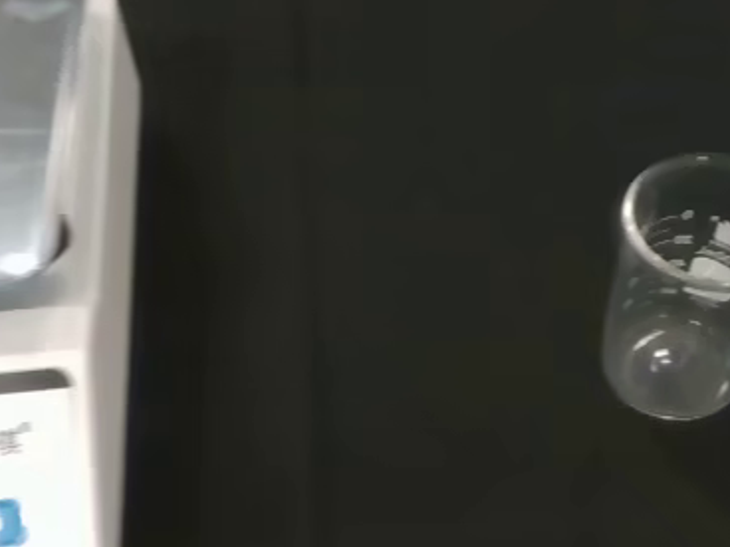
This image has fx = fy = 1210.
the point at column 663, row 514 camera distance (inches) ... 15
the point at column 274, row 500 observed depth (inches) ... 15
distance from the point at column 649, row 546 to the point at column 219, row 46 (inches) ... 11
nearer the camera, the point at column 219, row 46 or the point at column 12, row 76 ... point at column 12, row 76
dist the point at column 12, row 76 to the point at column 274, row 500 (inches) ... 7
the point at column 96, row 117 camera distance (inches) ... 17
